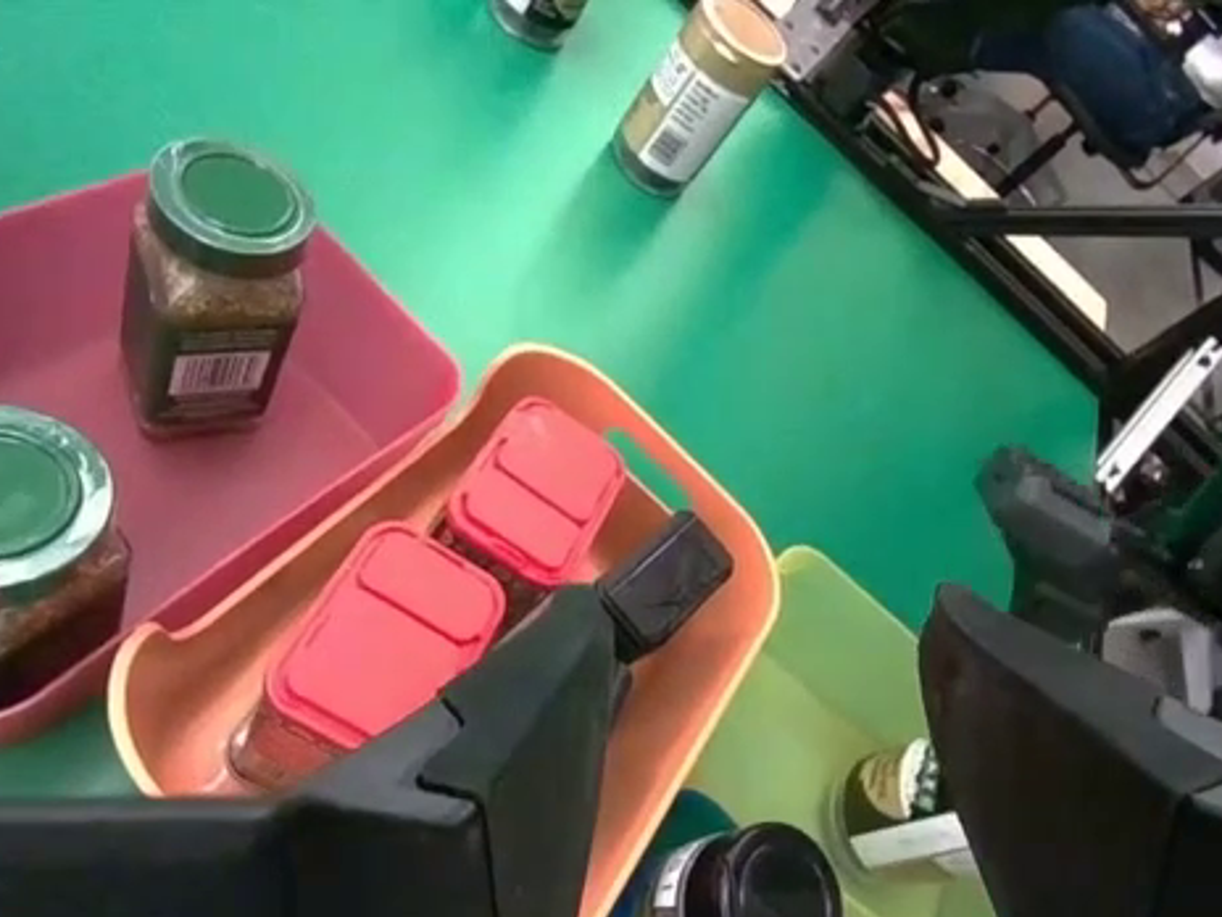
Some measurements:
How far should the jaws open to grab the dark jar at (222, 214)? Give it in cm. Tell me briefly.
The dark jar at (222, 214) has a width of 5.3 centimetres.
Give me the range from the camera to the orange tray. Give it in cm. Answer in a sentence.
From the lens, the orange tray is about 25.4 centimetres away.
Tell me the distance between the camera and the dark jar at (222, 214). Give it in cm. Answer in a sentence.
The dark jar at (222, 214) has a depth from the camera of 24.4 centimetres.
